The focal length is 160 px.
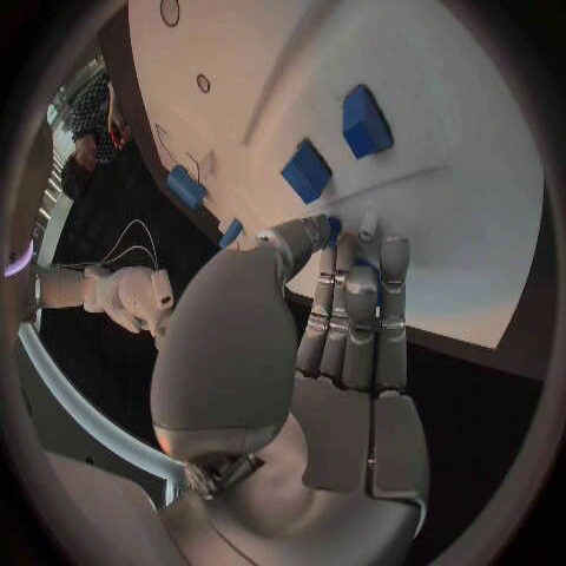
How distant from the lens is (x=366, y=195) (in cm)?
8.2

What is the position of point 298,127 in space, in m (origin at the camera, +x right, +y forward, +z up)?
(0.008, 0.071, 0.067)

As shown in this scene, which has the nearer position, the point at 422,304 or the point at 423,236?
the point at 423,236

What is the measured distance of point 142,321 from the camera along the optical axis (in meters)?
0.25

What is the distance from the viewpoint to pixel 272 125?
8.0 centimetres

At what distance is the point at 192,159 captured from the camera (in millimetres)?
129

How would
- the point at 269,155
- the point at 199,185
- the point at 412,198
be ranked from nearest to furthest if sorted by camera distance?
1. the point at 412,198
2. the point at 269,155
3. the point at 199,185

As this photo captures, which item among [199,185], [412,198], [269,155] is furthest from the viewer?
[199,185]

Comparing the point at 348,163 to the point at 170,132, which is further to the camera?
the point at 170,132

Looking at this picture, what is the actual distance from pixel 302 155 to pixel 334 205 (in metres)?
0.04

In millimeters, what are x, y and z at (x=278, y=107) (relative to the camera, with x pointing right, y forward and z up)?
(-3, 69, 79)

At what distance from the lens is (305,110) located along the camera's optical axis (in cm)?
6.0

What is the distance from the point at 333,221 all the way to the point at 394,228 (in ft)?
0.15

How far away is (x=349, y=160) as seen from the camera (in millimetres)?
68

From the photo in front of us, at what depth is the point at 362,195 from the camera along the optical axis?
8.4cm

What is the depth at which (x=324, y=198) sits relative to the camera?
3.90 inches

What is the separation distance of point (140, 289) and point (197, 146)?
9.60 inches

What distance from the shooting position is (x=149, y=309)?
0.24 metres

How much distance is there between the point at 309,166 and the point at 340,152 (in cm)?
1.7

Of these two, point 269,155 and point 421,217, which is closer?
point 421,217

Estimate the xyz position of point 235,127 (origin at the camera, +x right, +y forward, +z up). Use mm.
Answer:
(-35, 90, 88)

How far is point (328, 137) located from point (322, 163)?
0.01 m
